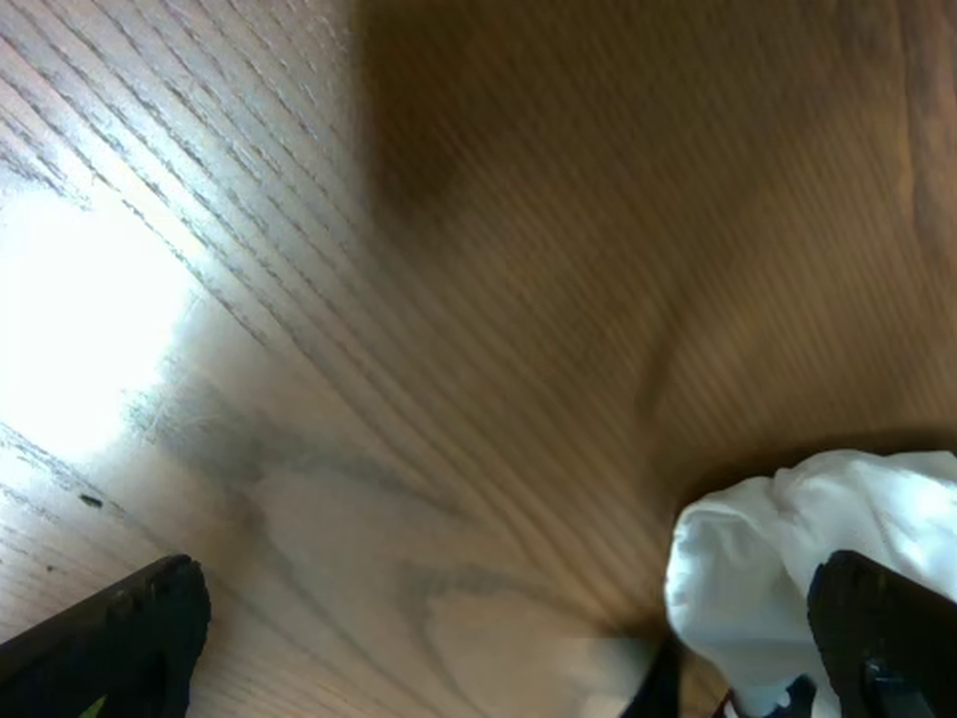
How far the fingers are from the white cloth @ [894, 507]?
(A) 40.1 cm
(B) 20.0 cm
(B) 20.0 cm

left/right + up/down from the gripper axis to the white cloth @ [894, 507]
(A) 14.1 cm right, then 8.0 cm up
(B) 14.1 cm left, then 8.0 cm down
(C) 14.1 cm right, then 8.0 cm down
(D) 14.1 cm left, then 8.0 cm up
(C) 14.1 cm right, then 8.0 cm down

